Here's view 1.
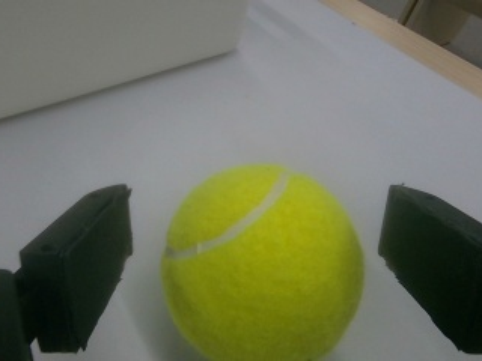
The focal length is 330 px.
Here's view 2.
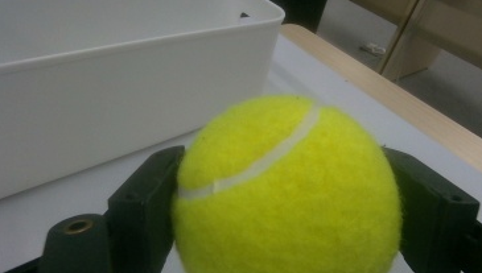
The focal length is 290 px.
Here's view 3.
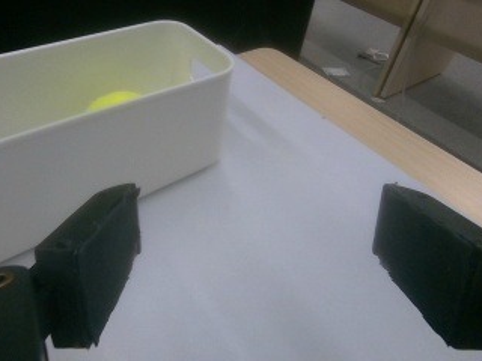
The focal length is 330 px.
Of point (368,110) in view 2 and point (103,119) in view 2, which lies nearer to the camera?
Point (103,119) in view 2 is nearer the lens.

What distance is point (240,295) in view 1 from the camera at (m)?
Around 0.083m.

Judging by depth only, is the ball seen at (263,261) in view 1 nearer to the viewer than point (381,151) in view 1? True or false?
true

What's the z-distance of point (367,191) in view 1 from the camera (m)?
I'd say 0.184m.

